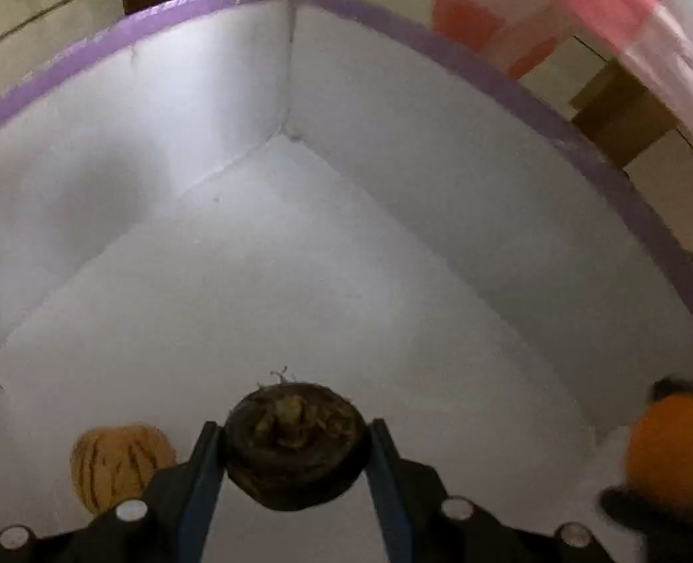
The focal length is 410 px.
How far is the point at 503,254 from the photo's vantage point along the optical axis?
20.2 cm

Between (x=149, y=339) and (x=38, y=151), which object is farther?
(x=149, y=339)

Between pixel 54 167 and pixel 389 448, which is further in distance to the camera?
pixel 54 167

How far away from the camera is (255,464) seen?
3.82 inches

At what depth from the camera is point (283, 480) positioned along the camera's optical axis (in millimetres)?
96

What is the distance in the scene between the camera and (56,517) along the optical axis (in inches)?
4.70

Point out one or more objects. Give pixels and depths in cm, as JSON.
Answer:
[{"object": "yellow striped fruit", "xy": [117, 464], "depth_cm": 11.8}, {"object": "dark brown round fruit", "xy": [294, 443], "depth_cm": 10.1}, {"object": "white box", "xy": [231, 268], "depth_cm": 20.6}]

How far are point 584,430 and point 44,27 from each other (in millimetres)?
1901

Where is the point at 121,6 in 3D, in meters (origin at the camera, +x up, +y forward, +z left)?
(1.072, 1.102, 0.779)

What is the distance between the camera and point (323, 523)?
159mm

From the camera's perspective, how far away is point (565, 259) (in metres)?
0.176

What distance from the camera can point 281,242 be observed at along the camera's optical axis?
8.60 inches

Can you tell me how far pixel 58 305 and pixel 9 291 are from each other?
3.1cm

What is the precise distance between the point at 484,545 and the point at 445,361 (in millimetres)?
146

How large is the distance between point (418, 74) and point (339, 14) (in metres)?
0.049

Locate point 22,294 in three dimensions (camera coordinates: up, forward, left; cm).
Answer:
(-0.1, 15.9, 16.1)

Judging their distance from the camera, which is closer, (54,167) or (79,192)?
(54,167)

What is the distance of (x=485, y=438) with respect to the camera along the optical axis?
192mm
